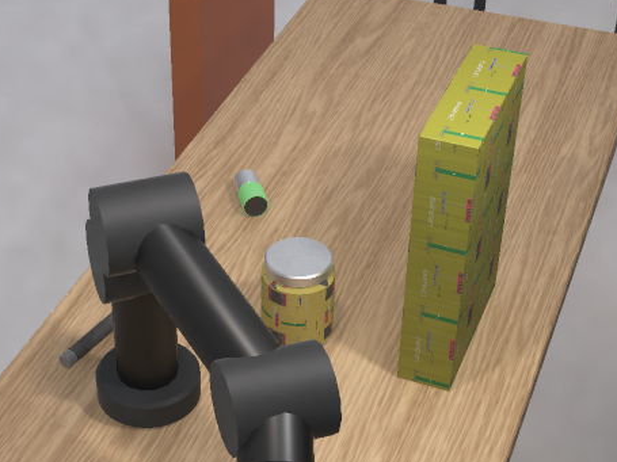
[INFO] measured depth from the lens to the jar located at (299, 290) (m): 1.40
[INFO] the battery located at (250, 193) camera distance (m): 1.64
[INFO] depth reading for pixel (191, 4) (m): 2.51
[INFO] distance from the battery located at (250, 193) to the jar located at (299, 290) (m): 0.28
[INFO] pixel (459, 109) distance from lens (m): 1.28
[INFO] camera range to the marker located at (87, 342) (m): 1.43
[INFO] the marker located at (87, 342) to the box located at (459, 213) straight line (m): 0.44
